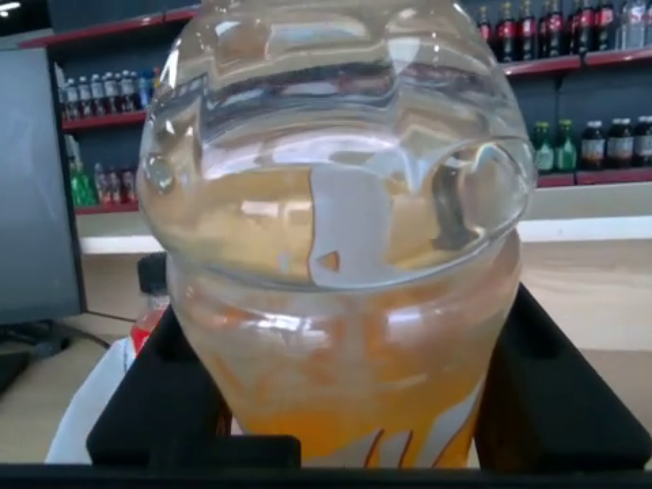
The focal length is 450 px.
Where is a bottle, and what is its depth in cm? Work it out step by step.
Location: (591, 136)
Endpoints: (591, 170), (594, 122)
Size in pixels = sqrt((594 - 591)^2 + (170 - 122)^2) = 48 px
Physical size: about 17.5 cm
Depth = focal length * physical size / size in pixels = 450 * 17.5 / 48 = 164.1 cm
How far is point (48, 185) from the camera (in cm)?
46.9
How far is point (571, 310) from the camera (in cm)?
48.7
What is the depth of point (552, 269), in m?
0.480
